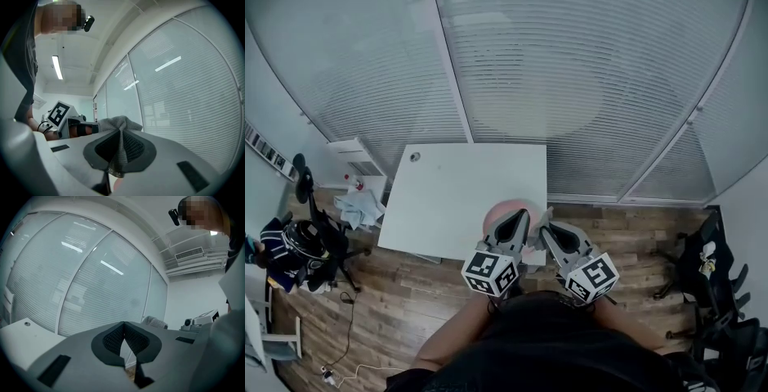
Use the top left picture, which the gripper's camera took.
the cloth @ (115, 123) z-depth (inches): 4.3
camera proximity the surface at (72, 74) vs the surface at (166, 127): surface at (166, 127)
the surface at (151, 111) distance to camera (inches): 24.0
the surface at (142, 71) depth (from camera) (inches): 28.8
est. distance the cloth @ (115, 123) to the surface at (72, 74) (inches): 143.4
closer to camera (the surface at (147, 90) vs the surface at (122, 103)): surface at (147, 90)
